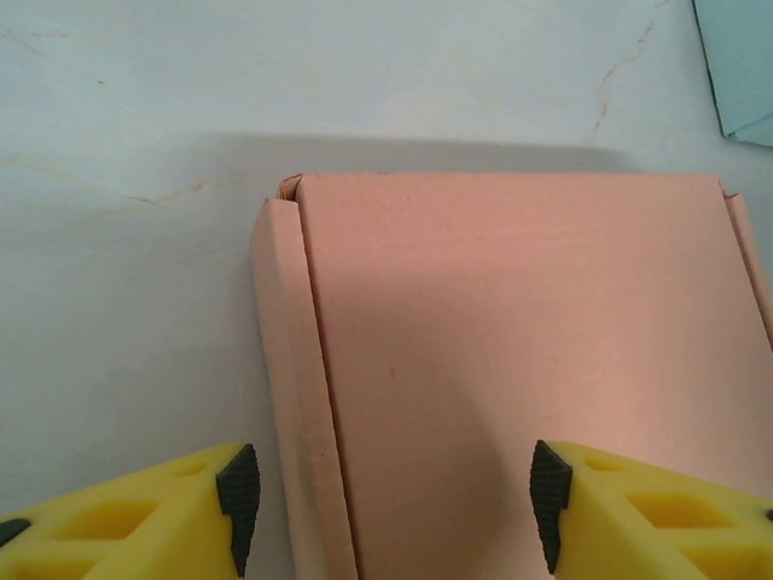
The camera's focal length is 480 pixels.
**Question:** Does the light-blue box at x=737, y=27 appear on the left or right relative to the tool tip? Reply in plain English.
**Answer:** Right, judging by the image.

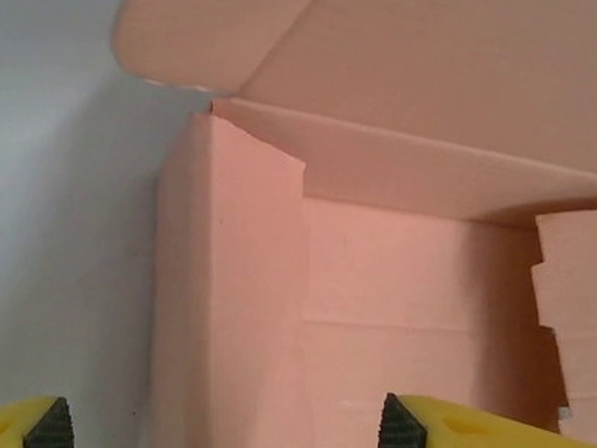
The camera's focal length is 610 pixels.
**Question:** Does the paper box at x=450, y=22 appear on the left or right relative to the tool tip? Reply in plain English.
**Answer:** Right, judging by the image.

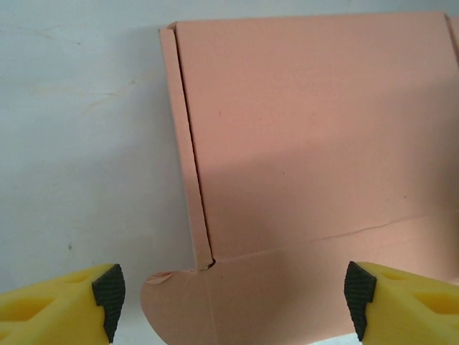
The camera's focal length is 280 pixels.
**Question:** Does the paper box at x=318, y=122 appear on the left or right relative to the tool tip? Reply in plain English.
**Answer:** Right, judging by the image.

